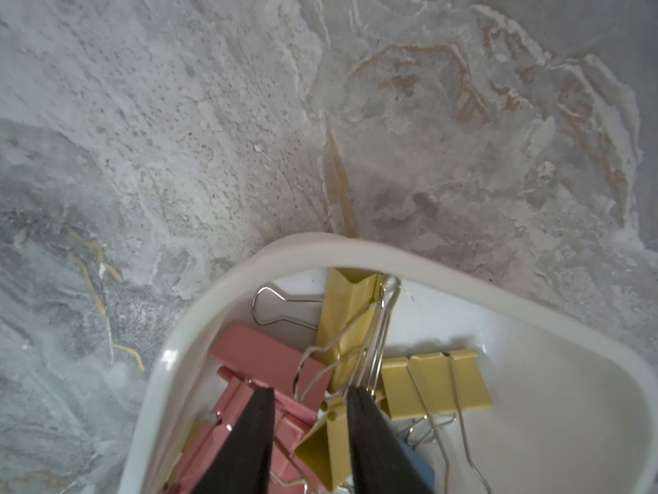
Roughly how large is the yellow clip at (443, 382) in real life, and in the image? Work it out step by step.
Actual size ≈ 5.0 cm
Edge pixels: (384, 390), (481, 377)
Apparent size = √((481 - 384)² + (390 - 377)²) = 98 px
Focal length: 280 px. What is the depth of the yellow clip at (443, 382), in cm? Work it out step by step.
Depth = focal length · actual size / apparent size = 280 · 5.0 / 98 = 14.3 cm
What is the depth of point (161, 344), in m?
0.135
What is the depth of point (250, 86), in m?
0.112
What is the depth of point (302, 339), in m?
0.140
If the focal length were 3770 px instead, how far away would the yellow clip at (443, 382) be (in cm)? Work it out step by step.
Depth = focal length · actual size / apparent size = 3770 · 5.0 / 98 = 192.3 cm
